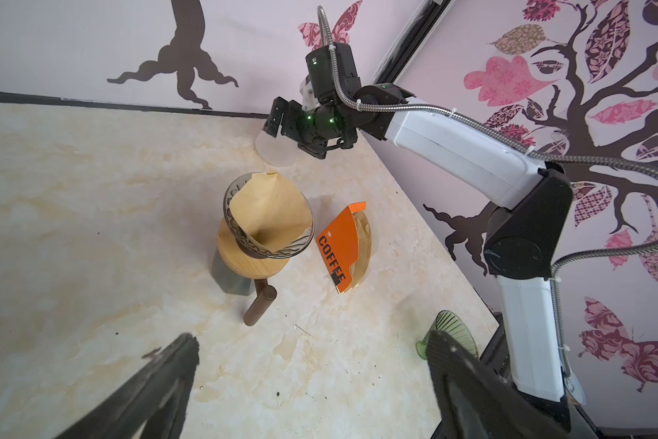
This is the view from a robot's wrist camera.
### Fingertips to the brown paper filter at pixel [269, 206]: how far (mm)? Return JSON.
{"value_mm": 236}

